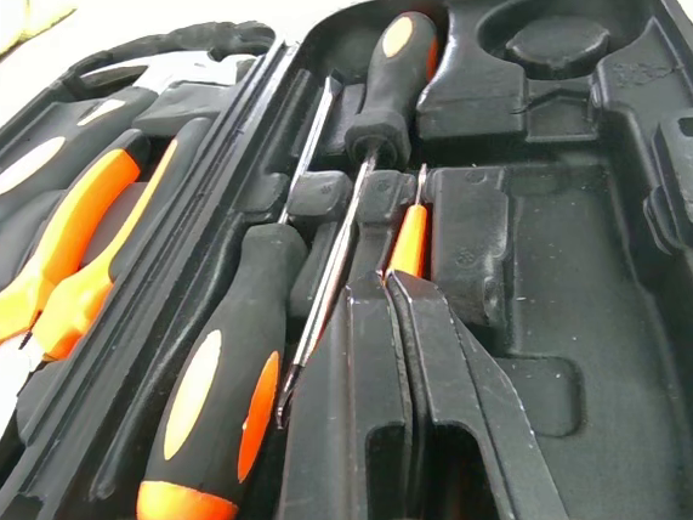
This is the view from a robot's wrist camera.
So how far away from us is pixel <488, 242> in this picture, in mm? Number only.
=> 118
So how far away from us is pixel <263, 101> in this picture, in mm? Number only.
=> 177
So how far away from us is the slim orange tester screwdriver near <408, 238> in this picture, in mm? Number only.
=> 126
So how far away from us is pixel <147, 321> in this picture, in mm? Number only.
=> 122
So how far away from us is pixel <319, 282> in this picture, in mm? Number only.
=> 128
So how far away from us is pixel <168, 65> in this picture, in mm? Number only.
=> 229
